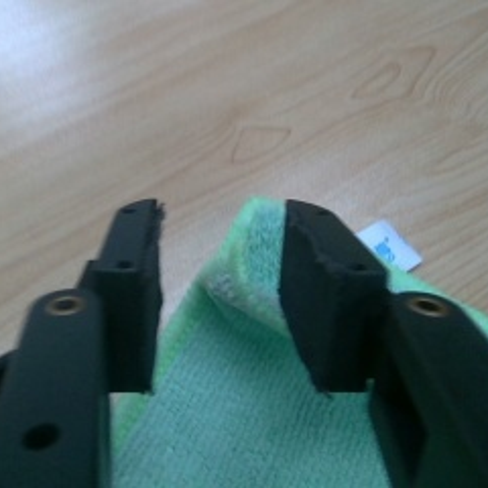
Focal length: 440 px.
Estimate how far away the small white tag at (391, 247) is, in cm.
14.9
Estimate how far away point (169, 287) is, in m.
0.148
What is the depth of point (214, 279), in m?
0.138
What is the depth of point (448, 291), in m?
0.154
